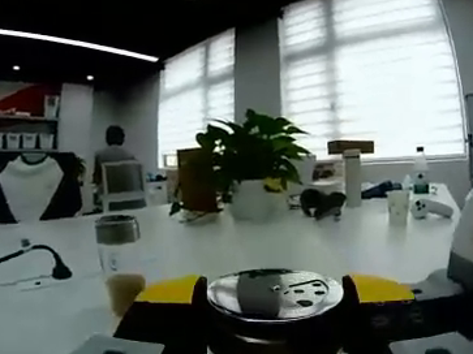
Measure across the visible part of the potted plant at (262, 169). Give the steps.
Physical size ≈ 31.8 cm
Endpoints: (243, 121), (278, 208)
Size in the image = √((278 - 243)² + (208 - 121)²) = 94 px
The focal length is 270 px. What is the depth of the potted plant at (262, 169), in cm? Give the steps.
Depth = focal length × physical size / size in the image = 270 × 31.8 / 94 = 91.3 cm
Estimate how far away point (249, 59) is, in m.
2.999
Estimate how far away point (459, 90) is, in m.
1.803
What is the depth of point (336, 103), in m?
2.455
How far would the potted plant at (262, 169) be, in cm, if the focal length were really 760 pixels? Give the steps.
Depth = focal length × physical size / size in the image = 760 × 31.8 / 94 = 257.1 cm
